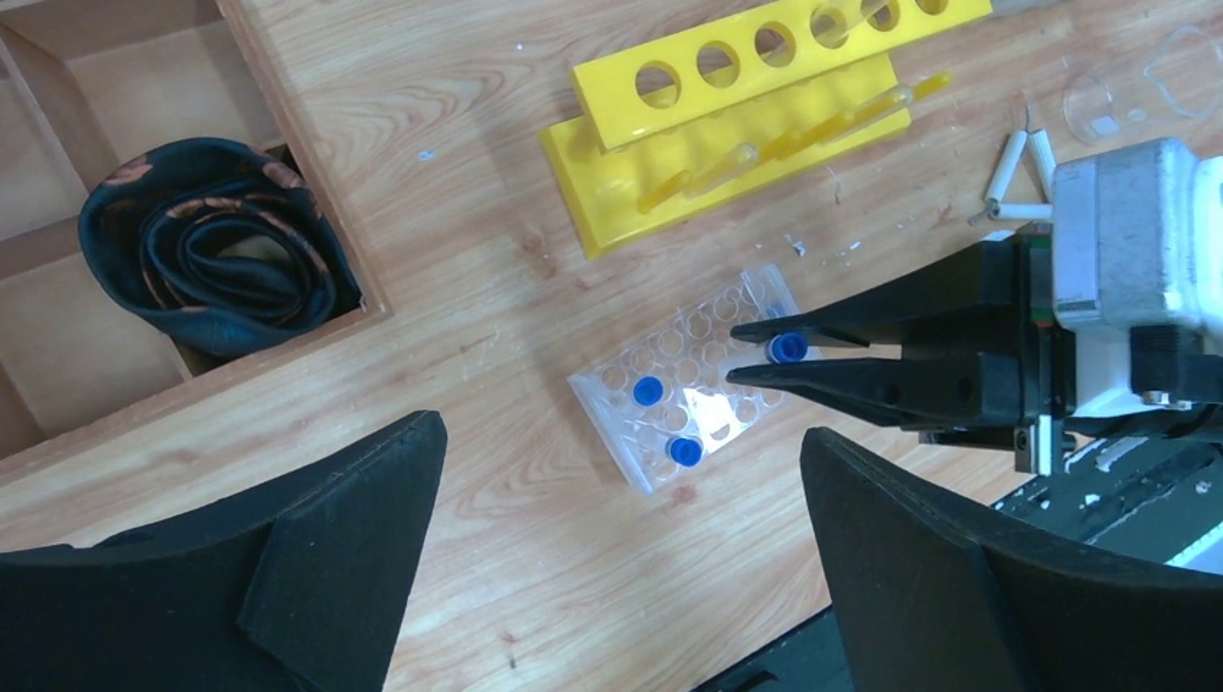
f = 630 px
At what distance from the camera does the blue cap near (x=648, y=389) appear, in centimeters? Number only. 28.8
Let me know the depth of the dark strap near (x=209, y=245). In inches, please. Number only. 10.7
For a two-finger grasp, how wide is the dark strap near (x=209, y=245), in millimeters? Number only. 85
